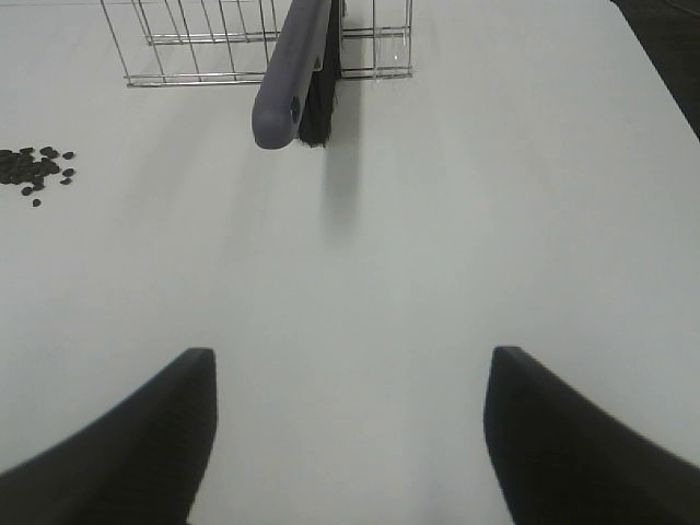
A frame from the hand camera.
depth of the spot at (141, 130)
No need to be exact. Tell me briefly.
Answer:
Looks like 21 inches.
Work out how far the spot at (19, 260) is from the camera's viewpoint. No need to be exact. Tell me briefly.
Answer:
About 17 inches from the camera.
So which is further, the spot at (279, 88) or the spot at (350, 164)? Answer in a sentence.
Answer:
I think the spot at (350, 164).
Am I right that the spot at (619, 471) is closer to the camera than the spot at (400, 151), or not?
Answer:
yes
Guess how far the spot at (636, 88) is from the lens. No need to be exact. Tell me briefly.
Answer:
21 inches, roughly.
